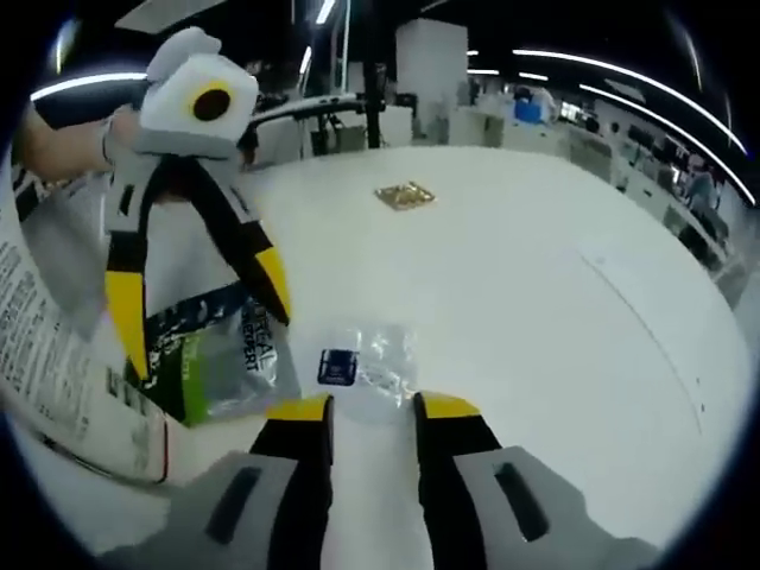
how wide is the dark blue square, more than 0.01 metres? yes
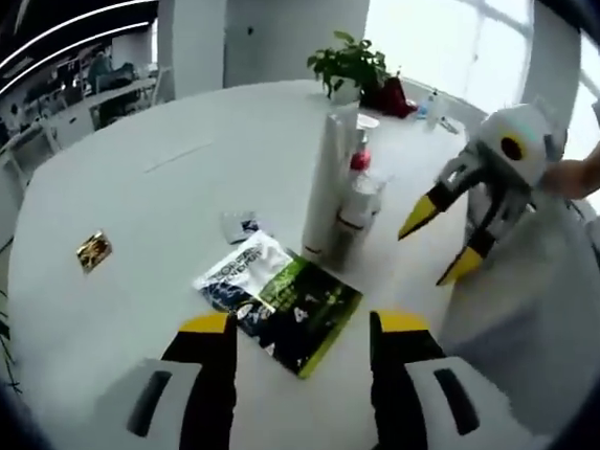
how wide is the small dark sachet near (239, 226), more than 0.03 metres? yes
